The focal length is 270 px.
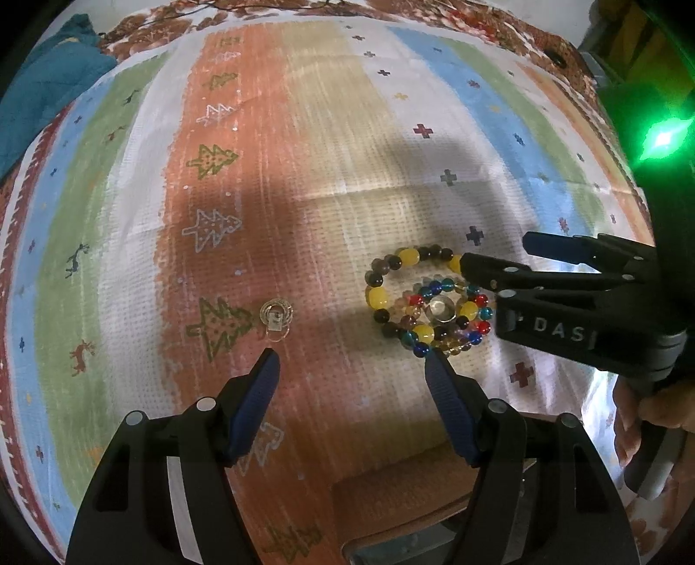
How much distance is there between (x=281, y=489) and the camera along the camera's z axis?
118 millimetres

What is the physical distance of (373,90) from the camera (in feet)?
0.741

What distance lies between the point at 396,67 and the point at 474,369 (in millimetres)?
346

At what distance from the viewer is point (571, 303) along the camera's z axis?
76 millimetres

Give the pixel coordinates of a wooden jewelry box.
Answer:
(390, 503)

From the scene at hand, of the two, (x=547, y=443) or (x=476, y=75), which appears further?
(x=476, y=75)

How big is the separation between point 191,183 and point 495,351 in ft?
0.841

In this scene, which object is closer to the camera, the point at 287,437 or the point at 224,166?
the point at 287,437

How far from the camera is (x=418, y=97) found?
0.763 ft

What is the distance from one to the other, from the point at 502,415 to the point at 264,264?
5.81 inches

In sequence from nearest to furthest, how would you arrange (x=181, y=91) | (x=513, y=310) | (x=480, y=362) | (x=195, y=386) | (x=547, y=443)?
1. (x=547, y=443)
2. (x=513, y=310)
3. (x=195, y=386)
4. (x=480, y=362)
5. (x=181, y=91)

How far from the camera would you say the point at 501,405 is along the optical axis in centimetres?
7.2

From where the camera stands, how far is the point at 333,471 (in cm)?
12.9

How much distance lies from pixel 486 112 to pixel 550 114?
225 millimetres

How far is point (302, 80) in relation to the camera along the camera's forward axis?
8.56 inches

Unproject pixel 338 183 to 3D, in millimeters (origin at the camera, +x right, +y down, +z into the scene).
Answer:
(-10, -76, 185)

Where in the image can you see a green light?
(660, 138)

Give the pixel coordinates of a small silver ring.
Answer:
[441, 310]

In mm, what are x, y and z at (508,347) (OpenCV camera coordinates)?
(114, 44, 168)

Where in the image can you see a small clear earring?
[277,317]

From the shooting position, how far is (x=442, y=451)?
136 mm
